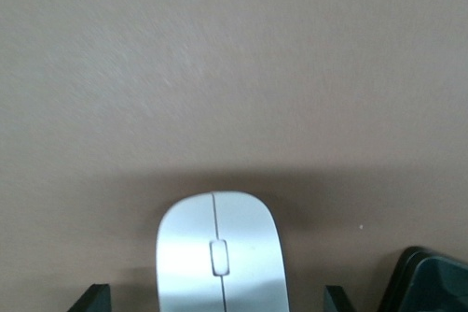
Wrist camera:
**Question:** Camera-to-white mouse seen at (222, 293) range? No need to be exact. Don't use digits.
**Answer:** Sixteen centimetres.

